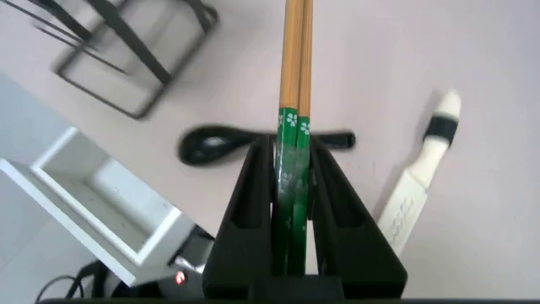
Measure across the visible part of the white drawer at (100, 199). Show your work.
True size ≈ 34.6 cm
Edge pixels: (47, 150), (168, 261)
Size in the image = √((168 − 47)² + (261 − 150)²) = 164 px
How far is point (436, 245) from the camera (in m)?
0.231
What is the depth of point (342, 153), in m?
0.261
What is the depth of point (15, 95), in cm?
118.8
